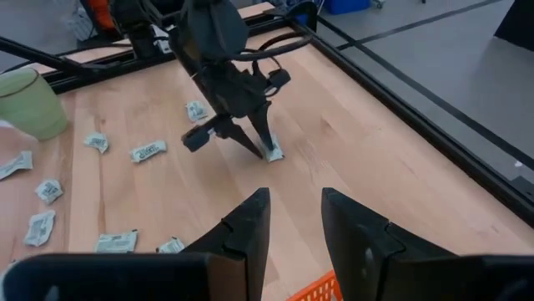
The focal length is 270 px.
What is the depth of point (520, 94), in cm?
166.6
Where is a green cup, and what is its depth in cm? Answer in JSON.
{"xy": [32, 111], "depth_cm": 44.5}
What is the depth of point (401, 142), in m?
0.425
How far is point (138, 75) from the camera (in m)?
0.612
